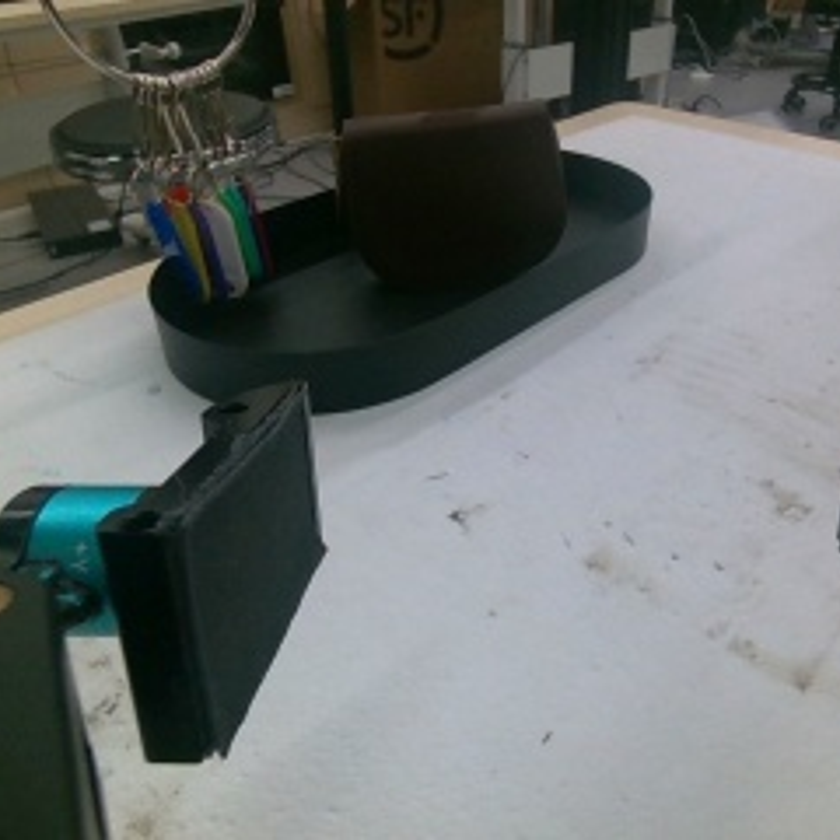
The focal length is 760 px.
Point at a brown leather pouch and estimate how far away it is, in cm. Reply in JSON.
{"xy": [449, 173], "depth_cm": 36.2}
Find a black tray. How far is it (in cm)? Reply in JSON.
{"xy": [271, 334], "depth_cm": 36.2}
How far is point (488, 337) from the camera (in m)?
0.345
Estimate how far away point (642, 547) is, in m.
0.251
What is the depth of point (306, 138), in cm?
276.1
